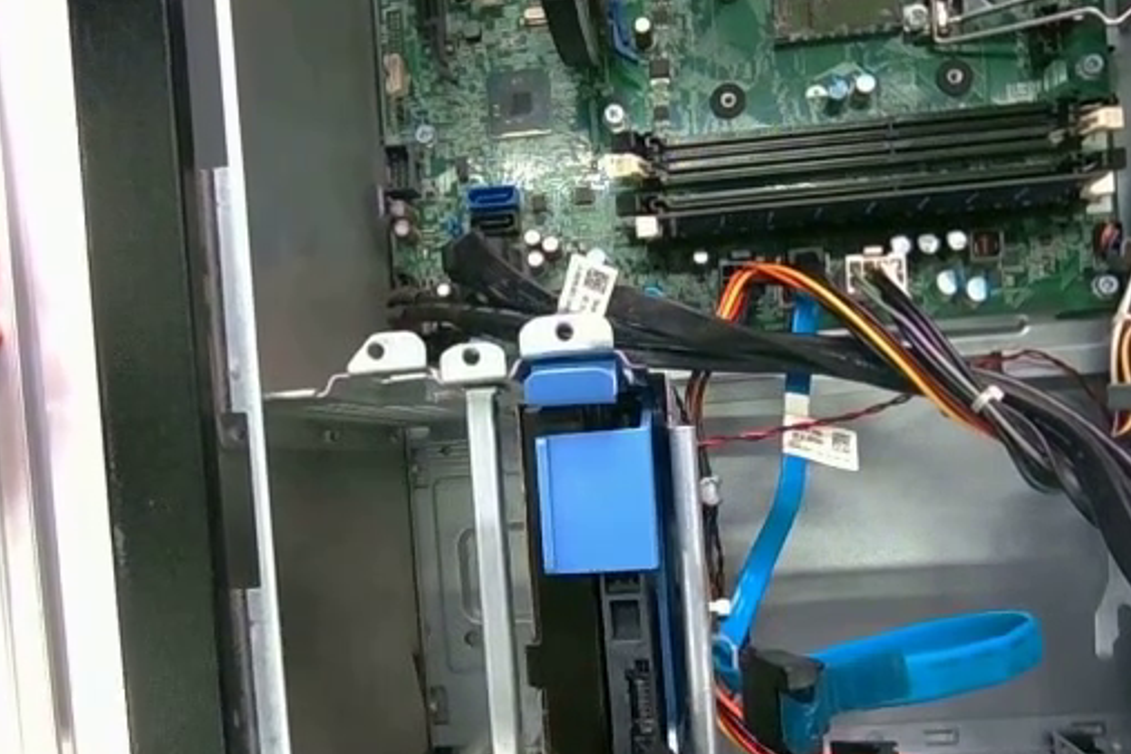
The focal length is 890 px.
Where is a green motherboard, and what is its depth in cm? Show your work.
Location: (775, 45)
Edge pixels: (384, 119), (1083, 119)
Size in the image = 1083 - 384 = 699 px
Physical size ≈ 23.1 cm
Depth = focal length * physical size / size in the image = 890 * 23.1 / 699 = 29.4 cm
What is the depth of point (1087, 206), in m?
0.29
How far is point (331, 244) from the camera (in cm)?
24.1
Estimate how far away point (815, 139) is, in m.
0.29
